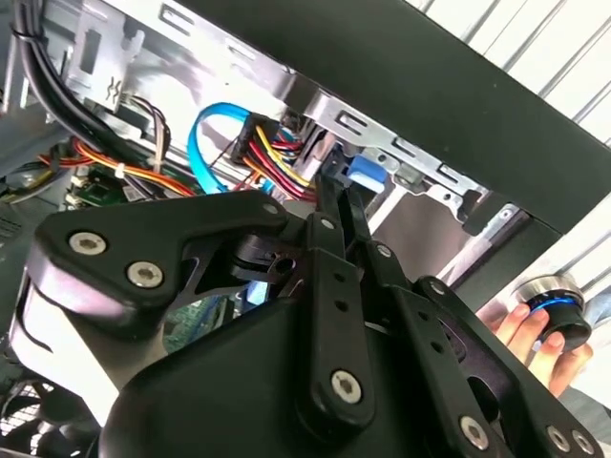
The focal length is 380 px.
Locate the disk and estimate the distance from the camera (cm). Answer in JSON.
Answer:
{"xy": [368, 170], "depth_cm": 16.0}

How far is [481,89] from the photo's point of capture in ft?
0.42

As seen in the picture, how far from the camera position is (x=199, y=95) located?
30.1cm

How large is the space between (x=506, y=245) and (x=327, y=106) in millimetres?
98

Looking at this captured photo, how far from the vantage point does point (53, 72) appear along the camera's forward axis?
0.17 metres

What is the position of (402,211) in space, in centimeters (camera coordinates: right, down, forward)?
(7.6, -1.2, 29.6)

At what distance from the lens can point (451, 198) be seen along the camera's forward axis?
168mm

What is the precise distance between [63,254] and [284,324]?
4.4 cm

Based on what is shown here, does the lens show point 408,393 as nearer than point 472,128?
Yes

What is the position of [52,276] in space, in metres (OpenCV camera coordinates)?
(-0.046, 0.009, 0.067)

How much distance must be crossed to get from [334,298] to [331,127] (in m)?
0.08

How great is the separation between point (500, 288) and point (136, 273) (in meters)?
0.16

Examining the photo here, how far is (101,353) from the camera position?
0.07 m

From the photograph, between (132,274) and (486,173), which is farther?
(486,173)

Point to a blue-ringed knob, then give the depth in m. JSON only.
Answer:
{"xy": [555, 309], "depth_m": 0.369}

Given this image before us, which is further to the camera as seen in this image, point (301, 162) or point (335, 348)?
point (301, 162)

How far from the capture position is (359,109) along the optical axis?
0.13m

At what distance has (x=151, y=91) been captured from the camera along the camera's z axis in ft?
0.98

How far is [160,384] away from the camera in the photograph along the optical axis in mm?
58
